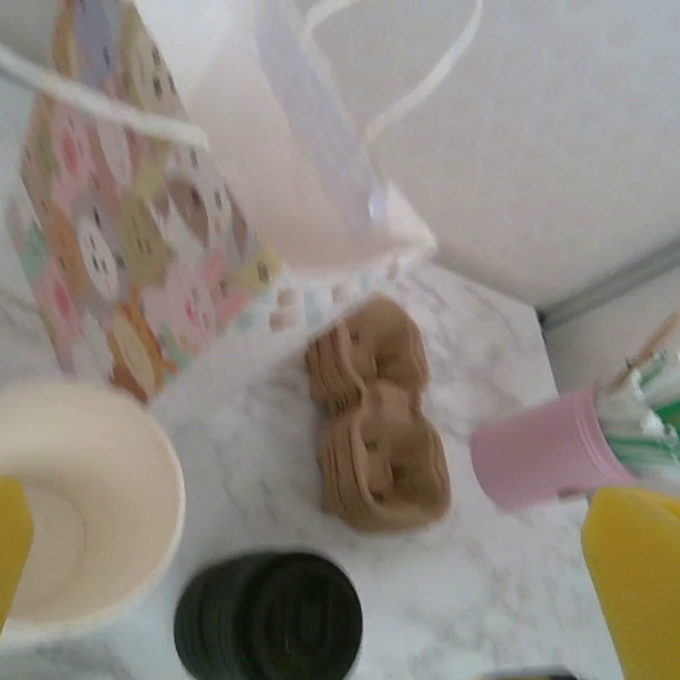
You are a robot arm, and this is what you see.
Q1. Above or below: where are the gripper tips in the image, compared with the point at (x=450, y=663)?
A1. The gripper tips appear above the point at (x=450, y=663) in the image.

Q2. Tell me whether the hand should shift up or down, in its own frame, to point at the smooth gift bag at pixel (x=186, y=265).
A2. Move down.

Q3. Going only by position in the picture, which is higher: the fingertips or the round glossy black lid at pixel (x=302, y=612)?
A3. The fingertips are higher in the picture.

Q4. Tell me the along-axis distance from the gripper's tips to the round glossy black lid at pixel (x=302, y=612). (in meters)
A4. 0.137 m from the fingertips.

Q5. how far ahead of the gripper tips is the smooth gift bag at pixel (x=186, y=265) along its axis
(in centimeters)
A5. Approx. 17.7 cm.

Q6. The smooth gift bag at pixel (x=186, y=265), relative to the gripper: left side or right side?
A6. Going by the photo, left.

